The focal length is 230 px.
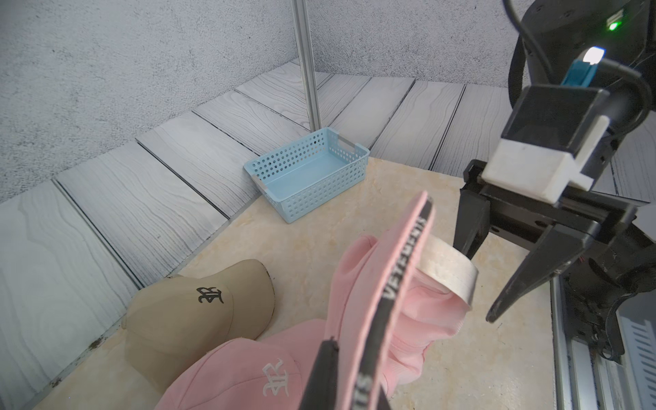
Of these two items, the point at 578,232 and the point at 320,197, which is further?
the point at 320,197

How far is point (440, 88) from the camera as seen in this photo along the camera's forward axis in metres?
0.61

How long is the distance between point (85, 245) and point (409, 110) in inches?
30.50

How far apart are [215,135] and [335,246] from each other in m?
0.38

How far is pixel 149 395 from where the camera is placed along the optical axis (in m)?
0.35

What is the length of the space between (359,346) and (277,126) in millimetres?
732

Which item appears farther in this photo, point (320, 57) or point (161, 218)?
point (320, 57)

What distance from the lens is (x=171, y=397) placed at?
10.51 inches

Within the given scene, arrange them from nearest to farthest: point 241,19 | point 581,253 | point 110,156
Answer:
point 581,253 < point 110,156 < point 241,19

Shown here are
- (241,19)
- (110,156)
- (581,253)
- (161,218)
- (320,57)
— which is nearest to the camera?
(581,253)

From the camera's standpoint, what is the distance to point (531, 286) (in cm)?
15.4

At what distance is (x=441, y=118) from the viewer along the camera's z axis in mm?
644

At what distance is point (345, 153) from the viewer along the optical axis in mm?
680

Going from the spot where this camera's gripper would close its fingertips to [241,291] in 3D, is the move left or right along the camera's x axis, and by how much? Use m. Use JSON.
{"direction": "left", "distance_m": 0.175}

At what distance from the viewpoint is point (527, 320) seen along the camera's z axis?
39.0 cm

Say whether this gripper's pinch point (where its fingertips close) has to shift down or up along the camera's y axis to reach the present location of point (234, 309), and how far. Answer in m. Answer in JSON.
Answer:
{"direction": "down", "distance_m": 0.101}

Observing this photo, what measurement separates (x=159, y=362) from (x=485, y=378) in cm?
46.1

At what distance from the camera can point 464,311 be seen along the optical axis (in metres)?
0.15

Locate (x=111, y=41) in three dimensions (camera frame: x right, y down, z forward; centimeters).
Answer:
(-35.9, -26.4, 36.8)

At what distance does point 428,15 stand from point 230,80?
1.605 feet

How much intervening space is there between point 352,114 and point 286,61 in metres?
0.25

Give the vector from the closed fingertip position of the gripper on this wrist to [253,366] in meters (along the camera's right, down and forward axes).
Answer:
(-0.103, 0.123, 0.190)

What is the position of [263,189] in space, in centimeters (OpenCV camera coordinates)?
(-16.7, -6.0, 53.4)

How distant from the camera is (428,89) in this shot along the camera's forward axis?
0.62m

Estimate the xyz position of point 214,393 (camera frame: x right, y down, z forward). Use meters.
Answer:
(-0.140, 0.189, 0.263)

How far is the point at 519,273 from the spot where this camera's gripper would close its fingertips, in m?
0.14

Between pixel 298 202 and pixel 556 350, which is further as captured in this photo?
pixel 298 202
